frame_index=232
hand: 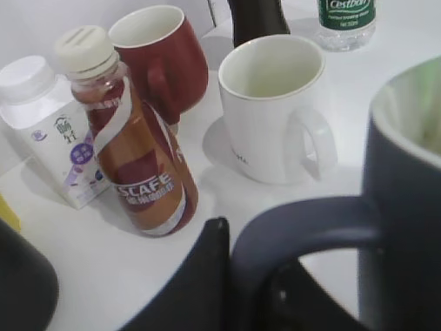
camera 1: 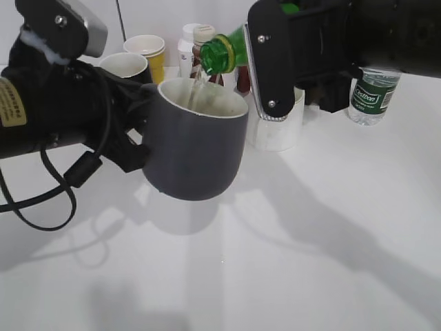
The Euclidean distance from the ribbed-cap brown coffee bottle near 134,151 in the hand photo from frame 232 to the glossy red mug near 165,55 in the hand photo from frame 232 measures 14.9 cm.
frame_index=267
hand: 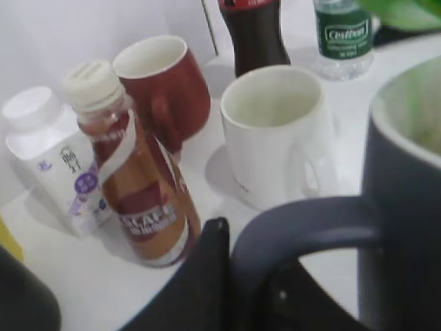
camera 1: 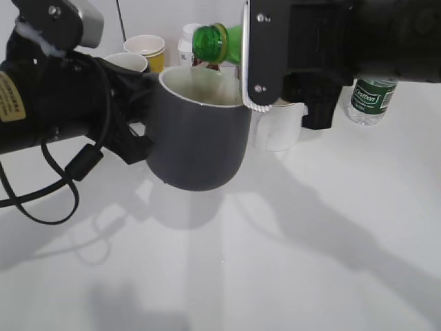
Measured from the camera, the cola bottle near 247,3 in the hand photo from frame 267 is 38.8 cm away.
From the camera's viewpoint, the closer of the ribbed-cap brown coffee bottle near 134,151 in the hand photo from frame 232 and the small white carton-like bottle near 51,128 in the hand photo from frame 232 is the ribbed-cap brown coffee bottle.
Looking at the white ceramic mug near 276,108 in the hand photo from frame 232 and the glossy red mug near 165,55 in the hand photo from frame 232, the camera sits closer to the white ceramic mug.
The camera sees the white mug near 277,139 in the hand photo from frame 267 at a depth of 29.6 cm.
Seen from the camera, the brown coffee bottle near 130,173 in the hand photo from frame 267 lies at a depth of 27.9 cm.
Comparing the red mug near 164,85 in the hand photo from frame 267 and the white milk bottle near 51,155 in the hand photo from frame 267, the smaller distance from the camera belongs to the white milk bottle.
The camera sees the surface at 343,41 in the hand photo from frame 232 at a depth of 44.4 cm.
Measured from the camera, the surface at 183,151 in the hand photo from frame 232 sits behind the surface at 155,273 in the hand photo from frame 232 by 8.4 cm.
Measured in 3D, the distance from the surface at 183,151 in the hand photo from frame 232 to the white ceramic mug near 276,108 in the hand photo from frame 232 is 13.5 cm.
